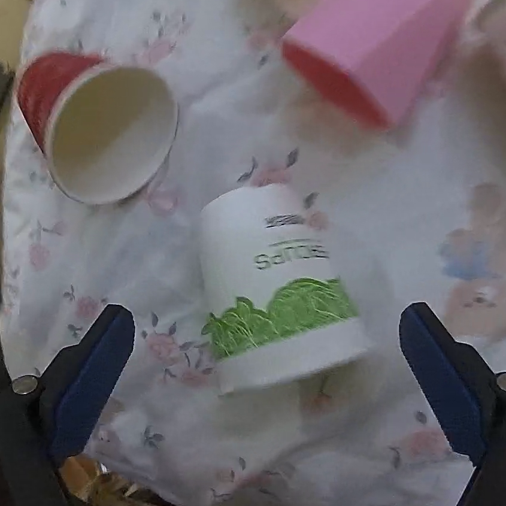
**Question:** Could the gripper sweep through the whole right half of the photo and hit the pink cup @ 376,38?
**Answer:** yes

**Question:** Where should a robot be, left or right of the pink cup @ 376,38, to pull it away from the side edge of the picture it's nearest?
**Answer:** left

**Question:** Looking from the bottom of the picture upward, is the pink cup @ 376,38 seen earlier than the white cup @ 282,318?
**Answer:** no

